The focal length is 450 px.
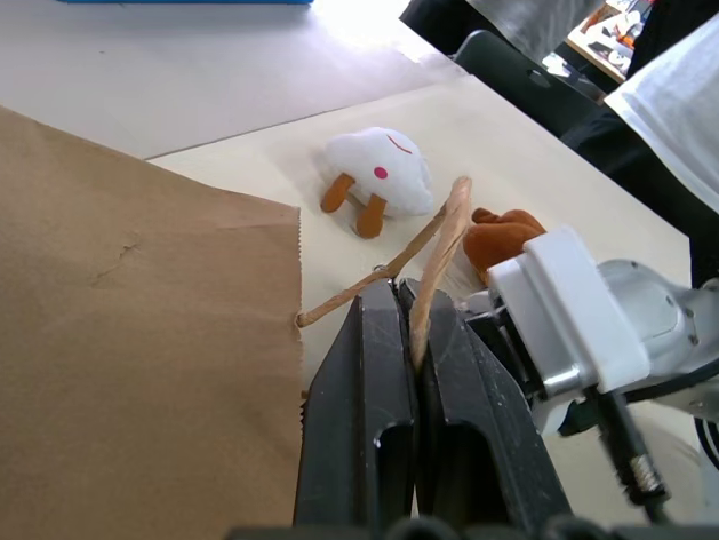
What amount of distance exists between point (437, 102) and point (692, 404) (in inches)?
17.48

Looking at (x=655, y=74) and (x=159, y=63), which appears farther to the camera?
(x=655, y=74)

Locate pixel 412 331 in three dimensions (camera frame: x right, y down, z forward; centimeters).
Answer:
(0.8, 1.0, 7.2)

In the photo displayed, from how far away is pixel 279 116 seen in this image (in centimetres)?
36.6

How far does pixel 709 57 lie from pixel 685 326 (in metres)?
0.729

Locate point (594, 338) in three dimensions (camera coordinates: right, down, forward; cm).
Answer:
(6.9, 2.0, 13.1)

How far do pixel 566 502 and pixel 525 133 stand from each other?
684 mm

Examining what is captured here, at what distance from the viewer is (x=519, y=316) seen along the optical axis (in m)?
0.145

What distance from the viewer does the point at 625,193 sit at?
69.7 cm

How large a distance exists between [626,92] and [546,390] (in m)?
0.809

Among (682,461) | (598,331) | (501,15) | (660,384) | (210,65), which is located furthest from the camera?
(501,15)

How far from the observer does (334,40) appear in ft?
1.763

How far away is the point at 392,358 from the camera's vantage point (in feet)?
0.217

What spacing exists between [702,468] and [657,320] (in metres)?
0.198

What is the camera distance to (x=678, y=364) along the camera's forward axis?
6.88 inches

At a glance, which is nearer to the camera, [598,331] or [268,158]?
[598,331]

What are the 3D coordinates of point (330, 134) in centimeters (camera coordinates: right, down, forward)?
(-2.4, -11.5, 38.3)

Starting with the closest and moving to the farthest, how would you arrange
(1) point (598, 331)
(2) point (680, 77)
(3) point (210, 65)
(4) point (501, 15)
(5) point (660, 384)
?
(1) point (598, 331) < (5) point (660, 384) < (3) point (210, 65) < (2) point (680, 77) < (4) point (501, 15)

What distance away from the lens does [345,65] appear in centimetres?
50.0

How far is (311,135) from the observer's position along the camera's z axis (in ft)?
1.204

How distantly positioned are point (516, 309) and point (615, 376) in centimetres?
3.4

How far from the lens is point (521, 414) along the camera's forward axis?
63 mm

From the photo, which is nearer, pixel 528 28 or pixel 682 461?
pixel 682 461
